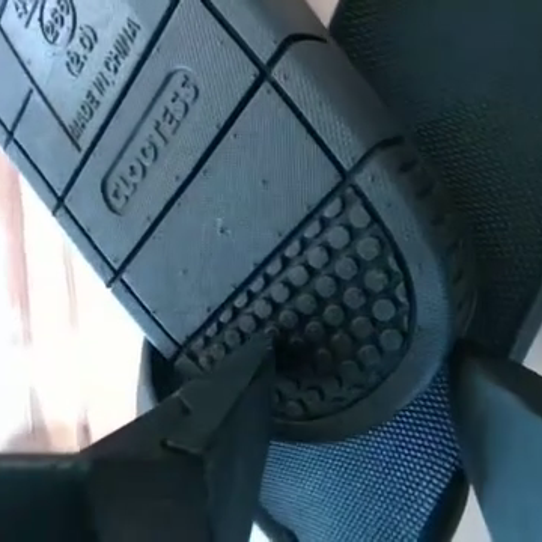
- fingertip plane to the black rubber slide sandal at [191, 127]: 1.2 centimeters
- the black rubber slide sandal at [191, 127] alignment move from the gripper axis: 3.8 centimeters to the left; 4.9 centimeters up
